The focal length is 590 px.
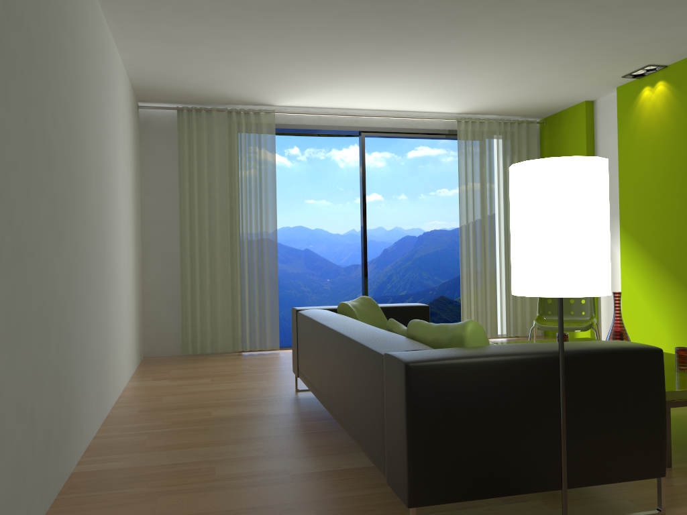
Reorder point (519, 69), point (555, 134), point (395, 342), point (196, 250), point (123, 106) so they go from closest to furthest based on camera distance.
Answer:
point (395, 342), point (123, 106), point (519, 69), point (196, 250), point (555, 134)

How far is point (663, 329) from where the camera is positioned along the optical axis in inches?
212

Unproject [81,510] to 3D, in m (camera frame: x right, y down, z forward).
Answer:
(-1.03, 1.00, 2.34)

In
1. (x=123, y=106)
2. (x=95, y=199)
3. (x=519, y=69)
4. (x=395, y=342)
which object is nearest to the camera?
(x=395, y=342)

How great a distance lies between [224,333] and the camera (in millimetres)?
6248

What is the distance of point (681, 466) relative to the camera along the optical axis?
8.85 ft

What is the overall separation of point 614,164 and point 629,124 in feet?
1.62

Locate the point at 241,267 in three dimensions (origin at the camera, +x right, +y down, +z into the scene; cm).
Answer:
(-109, 11, 632)

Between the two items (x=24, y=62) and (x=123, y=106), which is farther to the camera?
(x=123, y=106)

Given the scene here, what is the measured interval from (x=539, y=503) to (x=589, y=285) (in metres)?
1.10

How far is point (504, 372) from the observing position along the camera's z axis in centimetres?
203

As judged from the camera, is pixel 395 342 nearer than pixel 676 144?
Yes

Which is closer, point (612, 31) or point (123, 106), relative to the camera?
point (612, 31)

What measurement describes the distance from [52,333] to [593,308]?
414 centimetres

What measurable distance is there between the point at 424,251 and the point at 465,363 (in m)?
11.1

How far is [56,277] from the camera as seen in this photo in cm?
256

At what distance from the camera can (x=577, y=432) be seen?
2.08m

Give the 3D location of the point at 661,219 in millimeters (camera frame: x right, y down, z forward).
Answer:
(2874, -342, 5372)

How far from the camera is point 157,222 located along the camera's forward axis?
6225 mm

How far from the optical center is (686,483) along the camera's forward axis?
2.49m

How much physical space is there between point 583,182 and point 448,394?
804 mm

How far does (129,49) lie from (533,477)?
419 centimetres

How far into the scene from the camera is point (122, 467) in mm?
2826
